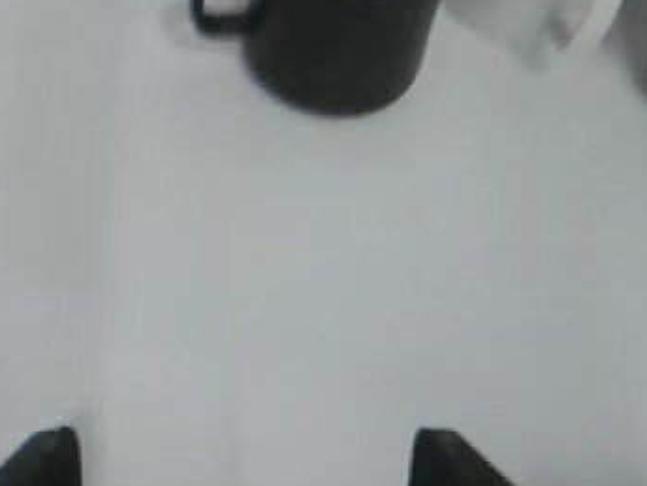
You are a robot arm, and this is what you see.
please estimate depth for pixel 100,471
[centimetres]
around 34.0 centimeters
please estimate depth for pixel 138,349
[centimetres]
around 36.8 centimeters
please estimate depth for pixel 328,194
[centimetres]
around 42.5 centimeters
please estimate depth for pixel 108,402
[centimetres]
around 35.5 centimeters
please estimate depth for pixel 10,145
[centimetres]
around 41.0 centimeters
please estimate depth for pixel 79,358
[centimetres]
around 36.2 centimeters
Check whether the distance from the camera to pixel 245,4 exceeds 95 centimeters. True or false?
false
